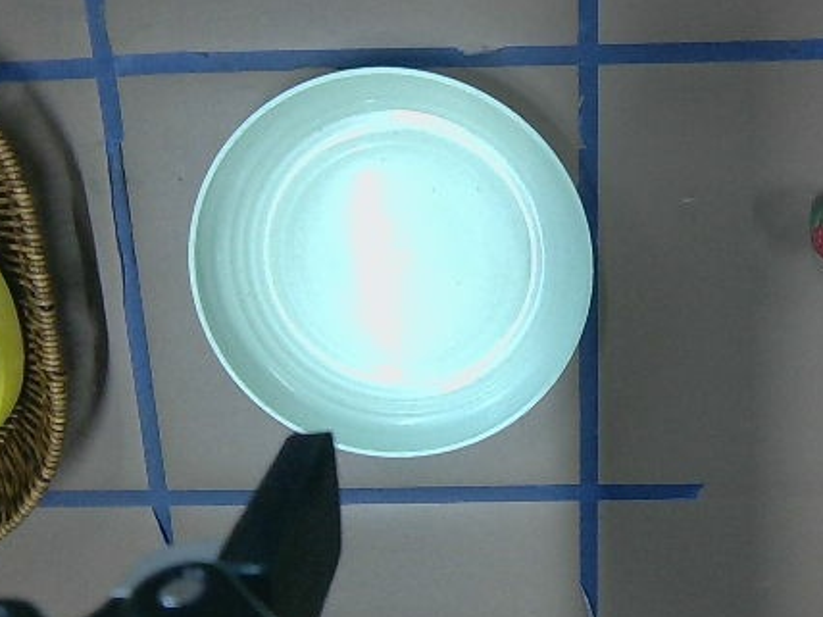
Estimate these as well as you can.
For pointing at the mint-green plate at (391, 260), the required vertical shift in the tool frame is down.
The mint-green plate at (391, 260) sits 12.4 in from the gripper's fingertips.
